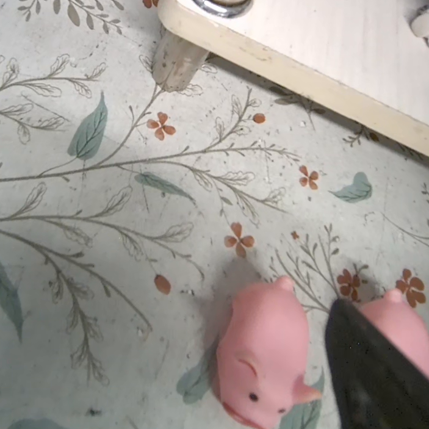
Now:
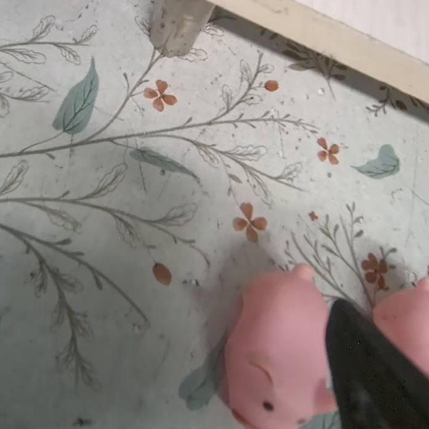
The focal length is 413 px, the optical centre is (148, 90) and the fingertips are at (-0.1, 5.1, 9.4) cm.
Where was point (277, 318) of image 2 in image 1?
[262, 321]
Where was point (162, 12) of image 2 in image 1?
[164, 53]
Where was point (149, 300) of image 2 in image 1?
[151, 307]
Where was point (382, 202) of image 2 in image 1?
[356, 224]
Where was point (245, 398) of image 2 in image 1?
[233, 391]
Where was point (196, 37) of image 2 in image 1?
[193, 75]
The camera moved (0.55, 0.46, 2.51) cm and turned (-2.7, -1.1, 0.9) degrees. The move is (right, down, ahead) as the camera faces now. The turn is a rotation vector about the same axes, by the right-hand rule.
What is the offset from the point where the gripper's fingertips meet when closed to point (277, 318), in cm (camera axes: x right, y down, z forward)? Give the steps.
In image 1: (262, 321)
Lens distortion: small, but non-square pixels can throw off triangulation
Depth by eye ≈ 13.2 cm
Right of the camera ≈ 4.1 cm
Down from the camera ≈ 6.8 cm
Offset = (right, down, depth) - fingertips = (4.1, 6.8, 13.2) - (-0.1, 5.1, 9.4) = (4.2, 1.7, 3.8) cm
Between the fingers? no
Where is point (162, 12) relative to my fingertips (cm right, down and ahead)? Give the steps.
In image 1: (164, 53)
Lens distortion: small, but non-square pixels can throw off triangulation
Depth by eye ≈ 17.7 cm
Right of the camera ≈ 0.6 cm
Down from the camera ≈ -3.1 cm
Offset = (right, down, depth) - fingertips = (0.6, -3.1, 17.7) - (-0.1, 5.1, 9.4) = (0.7, -8.2, 8.3) cm
Between the fingers? no
